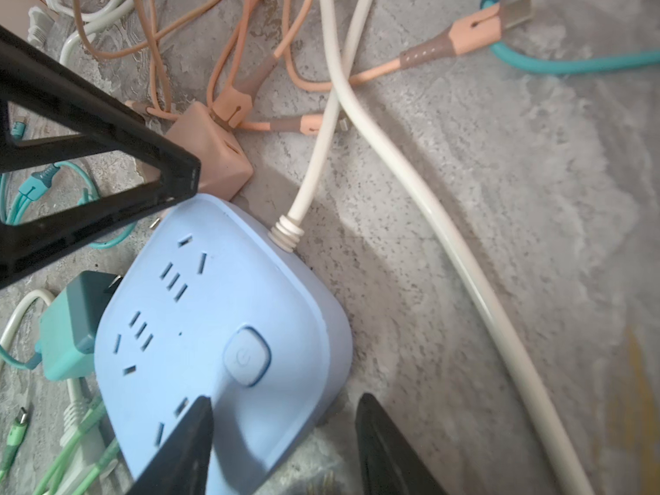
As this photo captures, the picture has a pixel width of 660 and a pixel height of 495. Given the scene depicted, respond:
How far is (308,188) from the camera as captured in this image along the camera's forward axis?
4.40 inches

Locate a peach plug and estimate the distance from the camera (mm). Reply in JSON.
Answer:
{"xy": [213, 165], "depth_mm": 124}

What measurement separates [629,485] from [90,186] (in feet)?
0.947

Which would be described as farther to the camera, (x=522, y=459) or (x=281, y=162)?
(x=281, y=162)

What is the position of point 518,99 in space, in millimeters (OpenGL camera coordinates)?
(63, 48, -111)

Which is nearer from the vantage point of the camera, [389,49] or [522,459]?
[522,459]

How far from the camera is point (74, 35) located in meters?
0.231

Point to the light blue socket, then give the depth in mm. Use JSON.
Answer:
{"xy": [221, 333], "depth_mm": 98}

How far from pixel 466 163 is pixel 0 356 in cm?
33.2

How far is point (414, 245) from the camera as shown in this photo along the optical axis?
0.113 m

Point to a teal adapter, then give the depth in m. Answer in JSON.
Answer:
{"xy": [72, 333], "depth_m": 0.131}

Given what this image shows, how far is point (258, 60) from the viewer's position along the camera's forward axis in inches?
6.21

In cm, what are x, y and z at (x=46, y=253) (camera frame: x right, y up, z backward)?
(-8.3, -0.2, -7.4)

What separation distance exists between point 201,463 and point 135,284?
83mm

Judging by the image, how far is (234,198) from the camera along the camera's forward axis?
5.75 inches

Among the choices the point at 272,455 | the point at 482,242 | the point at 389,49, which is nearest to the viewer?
the point at 272,455

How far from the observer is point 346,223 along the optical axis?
123 millimetres

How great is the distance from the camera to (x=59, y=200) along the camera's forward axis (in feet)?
0.684

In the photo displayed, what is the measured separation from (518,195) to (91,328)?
0.190 m

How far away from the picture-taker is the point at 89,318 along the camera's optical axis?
5.21 inches
